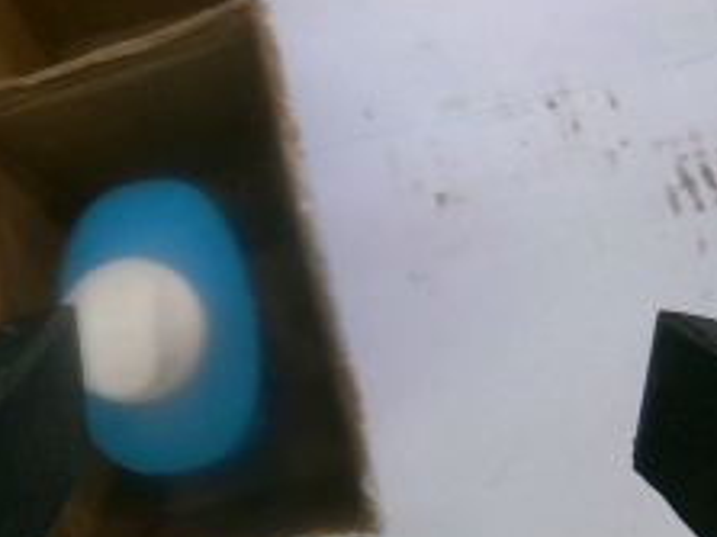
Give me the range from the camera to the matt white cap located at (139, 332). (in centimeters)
14.5 cm or so.
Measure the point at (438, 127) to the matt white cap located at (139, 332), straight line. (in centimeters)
Around 25.5 cm.
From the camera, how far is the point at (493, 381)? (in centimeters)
That's 35.2 cm.
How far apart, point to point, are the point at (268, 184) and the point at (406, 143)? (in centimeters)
The distance is about 7.6 cm.
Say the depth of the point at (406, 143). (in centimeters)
Around 36.7 cm.
